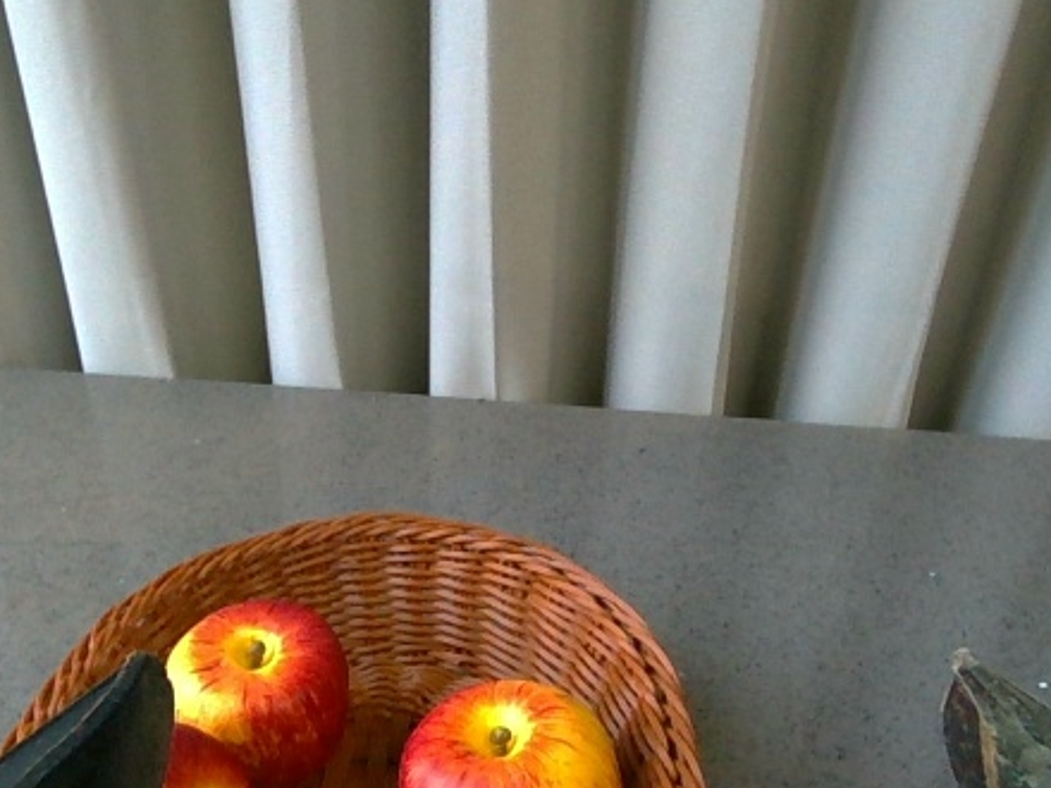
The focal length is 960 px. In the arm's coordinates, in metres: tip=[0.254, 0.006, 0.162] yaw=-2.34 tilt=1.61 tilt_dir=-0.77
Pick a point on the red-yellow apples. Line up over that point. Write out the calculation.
Red-yellow apples: at (514, 784)
Where the gripper would land: below the picture
Offset right in the picture ≈ 0.013 m
Offset up in the picture ≈ 0.133 m
Picture right, in the arm's axes = (cos(yaw), sin(yaw)) = (cos(-2.34), sin(-2.34)) = (-0.696, -0.718)
Picture up, in the arm's axes = (-sin(yaw), cos(yaw)) = (0.718, -0.696)
Move = offset right × picture right + offset up × picture up = 0.013 × (-0.696, -0.718) + 0.133 × (0.718, -0.696) = (0.086, -0.102) m
Goal = tip + move = (0.254, 0.006) + (0.086, -0.102) = (0.340, -0.096) m
Distance to move = √(0.086² + (-0.102)²) = 0.133 m
Lined up to begin with (within 0.02 m)? 0.133 ≥ 0.02, so no
